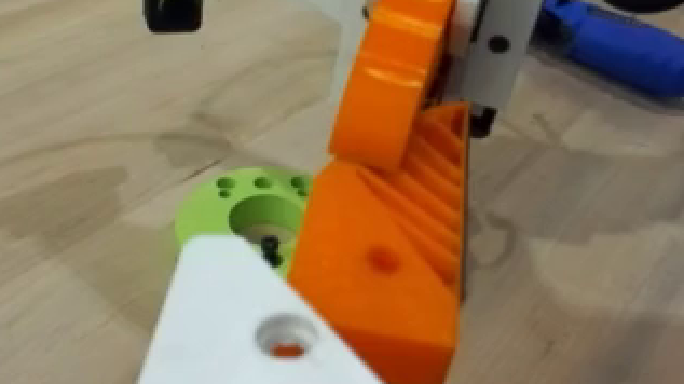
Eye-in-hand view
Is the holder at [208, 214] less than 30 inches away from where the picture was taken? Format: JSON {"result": true}
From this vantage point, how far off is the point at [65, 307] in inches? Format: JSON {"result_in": 14.3}
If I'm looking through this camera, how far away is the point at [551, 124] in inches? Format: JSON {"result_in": 20.3}
